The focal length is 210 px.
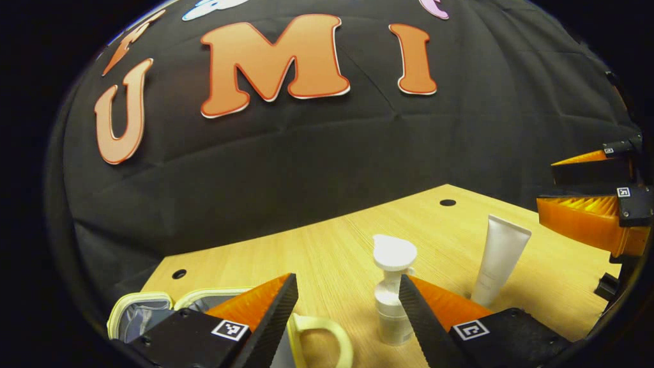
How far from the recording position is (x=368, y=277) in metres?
0.326

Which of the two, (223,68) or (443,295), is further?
(223,68)

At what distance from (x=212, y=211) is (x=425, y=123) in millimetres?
738

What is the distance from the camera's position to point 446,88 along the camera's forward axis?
561 millimetres

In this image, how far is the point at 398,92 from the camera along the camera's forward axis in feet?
1.746

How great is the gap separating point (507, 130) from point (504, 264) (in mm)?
768

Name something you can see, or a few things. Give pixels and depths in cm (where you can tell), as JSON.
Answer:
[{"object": "white tube", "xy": [501, 257], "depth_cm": 15.6}, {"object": "small pale-yellow suitcase", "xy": [134, 301]}, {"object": "white pump bottle", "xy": [391, 295]}]

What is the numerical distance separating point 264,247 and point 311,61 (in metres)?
0.587

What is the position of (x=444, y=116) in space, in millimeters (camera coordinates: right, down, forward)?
(411, -283, 607)

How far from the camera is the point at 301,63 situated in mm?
451

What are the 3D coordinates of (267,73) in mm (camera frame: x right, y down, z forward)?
(-160, -324, 439)

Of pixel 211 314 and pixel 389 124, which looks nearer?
pixel 211 314

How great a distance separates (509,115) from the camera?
53.8 centimetres

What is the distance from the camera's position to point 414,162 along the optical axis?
64.6 cm

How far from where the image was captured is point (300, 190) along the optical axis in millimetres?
587

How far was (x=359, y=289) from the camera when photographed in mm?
302

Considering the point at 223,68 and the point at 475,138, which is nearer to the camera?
the point at 223,68

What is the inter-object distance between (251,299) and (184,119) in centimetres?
53.4
